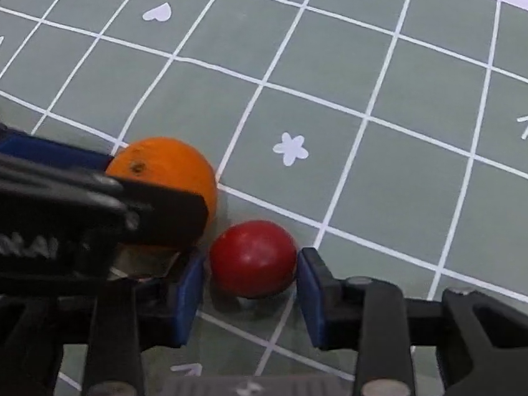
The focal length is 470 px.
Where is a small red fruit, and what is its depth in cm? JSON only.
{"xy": [251, 257], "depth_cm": 14.4}
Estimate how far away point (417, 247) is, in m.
0.166
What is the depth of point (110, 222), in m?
0.088
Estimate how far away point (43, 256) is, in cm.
7.7
